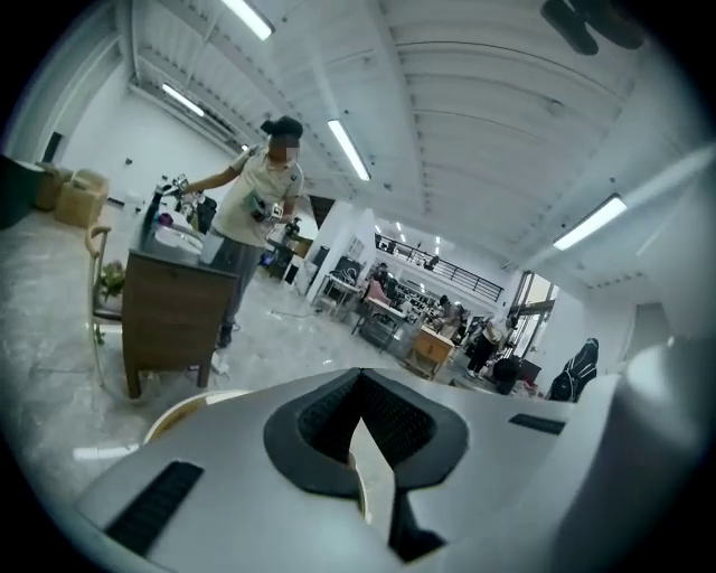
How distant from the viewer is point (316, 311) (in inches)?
95.06

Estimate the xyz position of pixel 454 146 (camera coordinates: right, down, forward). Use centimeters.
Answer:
(117.6, -175.2, 155.5)

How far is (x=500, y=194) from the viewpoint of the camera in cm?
182.5

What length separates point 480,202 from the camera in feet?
7.365

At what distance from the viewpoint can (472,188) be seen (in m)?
2.082

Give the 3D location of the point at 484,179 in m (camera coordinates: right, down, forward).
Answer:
(1.730, -1.495, 1.776)

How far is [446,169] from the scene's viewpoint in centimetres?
201.7

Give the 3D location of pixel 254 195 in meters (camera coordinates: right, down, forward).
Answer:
(-0.583, -0.517, 0.786)

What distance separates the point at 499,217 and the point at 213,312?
3.695 meters

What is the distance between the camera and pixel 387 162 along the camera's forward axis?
254.2 centimetres

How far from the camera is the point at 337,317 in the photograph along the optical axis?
102.69 inches

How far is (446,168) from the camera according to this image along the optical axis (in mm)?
2002

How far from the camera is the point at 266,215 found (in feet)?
2.737
